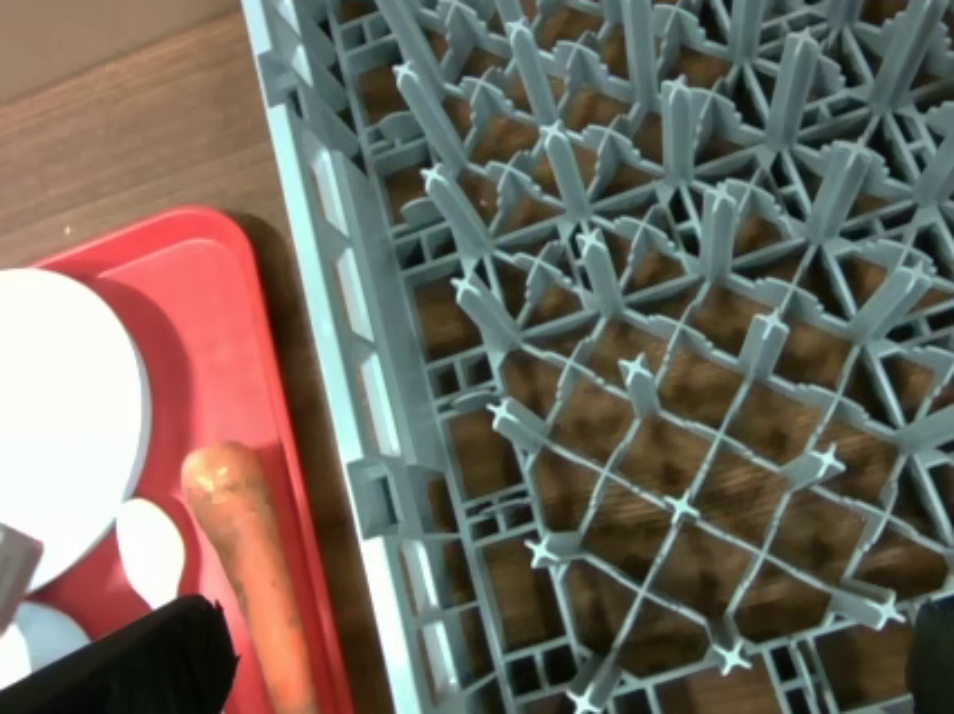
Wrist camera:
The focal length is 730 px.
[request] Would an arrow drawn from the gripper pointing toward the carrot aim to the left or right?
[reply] left
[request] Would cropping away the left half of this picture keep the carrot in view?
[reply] no
